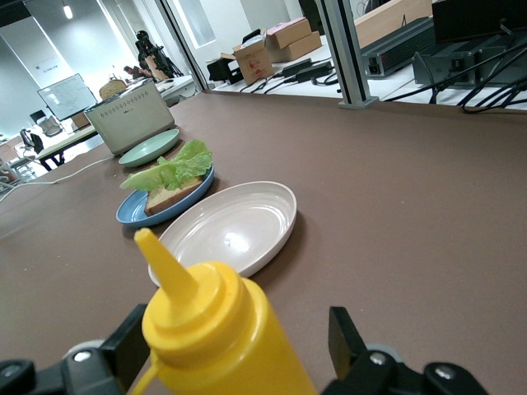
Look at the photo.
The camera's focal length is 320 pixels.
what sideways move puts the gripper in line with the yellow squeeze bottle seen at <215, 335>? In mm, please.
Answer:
left 7 mm
